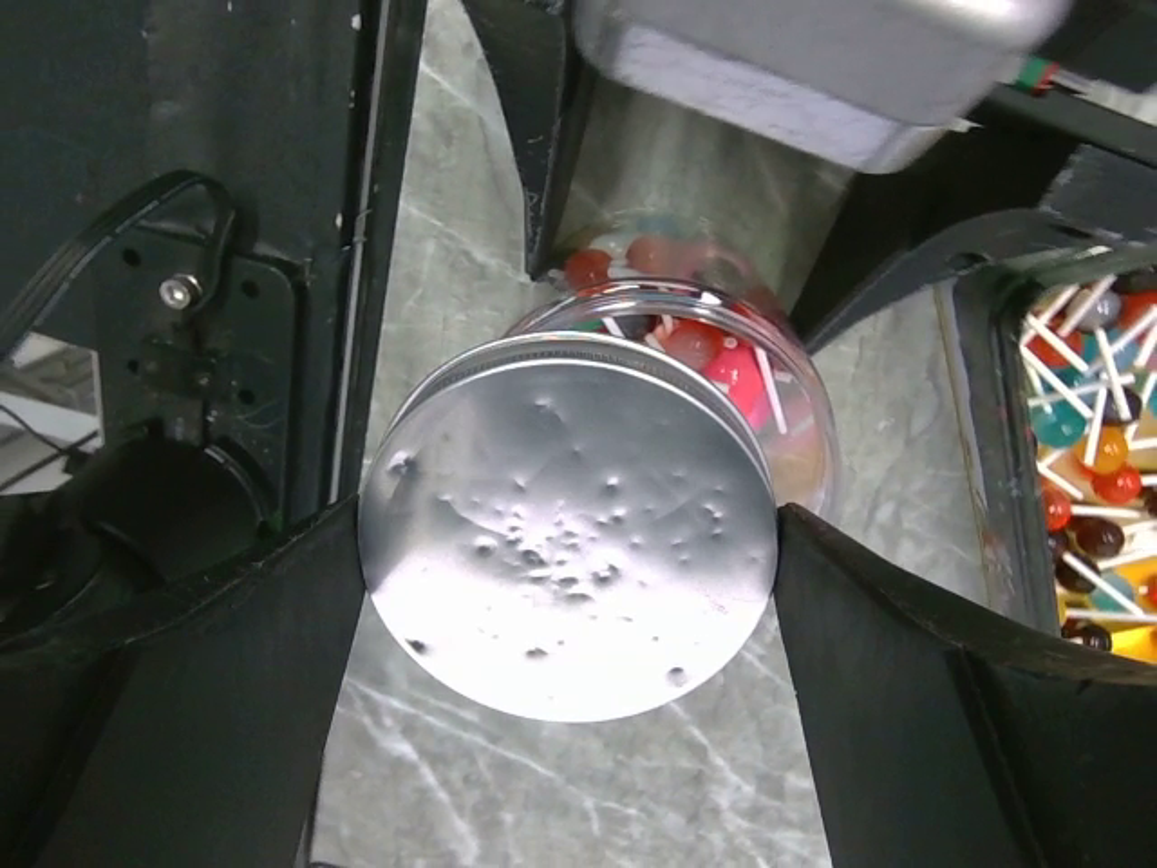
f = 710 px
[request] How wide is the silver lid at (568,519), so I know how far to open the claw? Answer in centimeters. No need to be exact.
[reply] 8cm, roughly.
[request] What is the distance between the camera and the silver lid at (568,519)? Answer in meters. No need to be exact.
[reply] It's roughly 0.13m from the lens.
